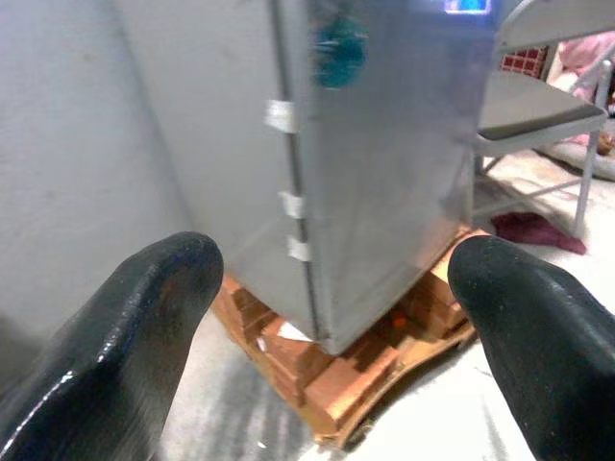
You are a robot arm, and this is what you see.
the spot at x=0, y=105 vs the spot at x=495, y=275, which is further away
the spot at x=0, y=105
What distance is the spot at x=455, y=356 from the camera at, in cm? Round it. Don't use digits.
ninety-one centimetres
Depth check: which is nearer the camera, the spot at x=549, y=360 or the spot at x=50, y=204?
the spot at x=549, y=360
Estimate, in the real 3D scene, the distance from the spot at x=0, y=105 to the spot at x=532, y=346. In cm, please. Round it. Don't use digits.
eighty-one centimetres
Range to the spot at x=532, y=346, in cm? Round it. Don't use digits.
seven centimetres
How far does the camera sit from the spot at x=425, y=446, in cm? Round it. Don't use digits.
seventy-eight centimetres
